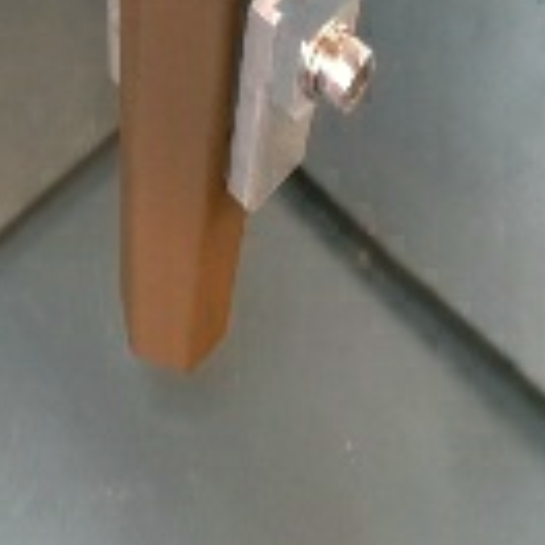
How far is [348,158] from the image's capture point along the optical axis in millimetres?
259

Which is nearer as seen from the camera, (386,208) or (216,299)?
(216,299)

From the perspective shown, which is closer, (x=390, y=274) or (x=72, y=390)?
(x=72, y=390)

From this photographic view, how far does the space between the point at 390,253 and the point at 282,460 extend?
0.240ft

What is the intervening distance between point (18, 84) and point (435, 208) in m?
0.160

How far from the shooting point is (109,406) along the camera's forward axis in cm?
21.9

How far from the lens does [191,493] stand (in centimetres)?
21.2

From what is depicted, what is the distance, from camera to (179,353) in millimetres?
180

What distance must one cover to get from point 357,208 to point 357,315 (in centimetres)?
3.1

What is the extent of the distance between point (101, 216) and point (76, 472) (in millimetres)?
81

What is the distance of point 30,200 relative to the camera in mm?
242

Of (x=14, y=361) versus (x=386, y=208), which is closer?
(x=14, y=361)

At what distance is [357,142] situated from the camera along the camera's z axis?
258 millimetres

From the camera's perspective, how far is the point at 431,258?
24.8 cm

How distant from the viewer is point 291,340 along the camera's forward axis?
0.244m

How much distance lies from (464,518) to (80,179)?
17.0 centimetres

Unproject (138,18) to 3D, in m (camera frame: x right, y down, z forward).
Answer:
(-0.027, -0.039, 0.129)

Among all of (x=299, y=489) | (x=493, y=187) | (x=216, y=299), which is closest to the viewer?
(x=216, y=299)

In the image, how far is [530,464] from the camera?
0.781 ft

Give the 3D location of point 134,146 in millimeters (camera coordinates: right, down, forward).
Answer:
(-32, -22, 147)

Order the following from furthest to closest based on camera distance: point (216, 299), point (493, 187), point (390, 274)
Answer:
point (390, 274) > point (493, 187) > point (216, 299)

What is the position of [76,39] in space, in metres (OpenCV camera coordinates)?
(-0.078, -0.070, 0.249)

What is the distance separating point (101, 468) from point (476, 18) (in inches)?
7.01
